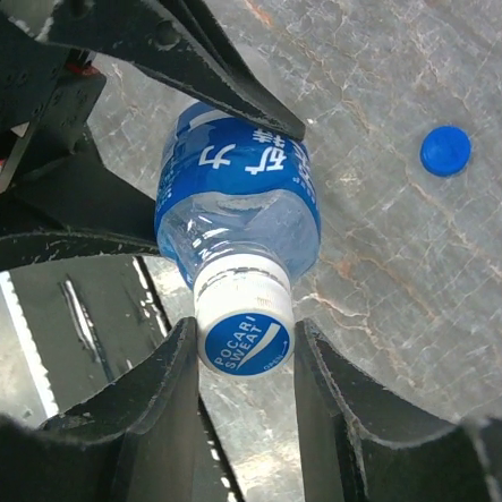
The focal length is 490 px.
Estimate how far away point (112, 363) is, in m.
0.384
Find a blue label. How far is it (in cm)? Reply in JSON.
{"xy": [247, 340], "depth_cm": 13.8}
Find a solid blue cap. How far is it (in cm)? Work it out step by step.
Pixel: (444, 152)
Endpoints: (420, 151), (470, 151)
Apparent size = 470 - 420 = 50 px
Real size: about 3.0 cm
Depth = focal length * real size / apparent size = 490 * 3.0 / 50 = 29.4 cm
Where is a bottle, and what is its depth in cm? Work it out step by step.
Pixel: (237, 212)
Endpoints: (157, 231), (317, 253)
Apparent size = sqrt((317 - 157)^2 + (253 - 231)^2) = 162 px
Real size: about 5.9 cm
Depth = focal length * real size / apparent size = 490 * 5.9 / 162 = 17.8 cm
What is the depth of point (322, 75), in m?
0.343
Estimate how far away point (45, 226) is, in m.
0.170
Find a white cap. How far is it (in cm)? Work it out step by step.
Pixel: (240, 291)
Endpoints: (239, 253), (250, 376)
Apparent size = sqrt((250 - 239)^2 + (376 - 253)^2) = 123 px
Real size: about 3.7 cm
Depth = focal length * real size / apparent size = 490 * 3.7 / 123 = 14.7 cm
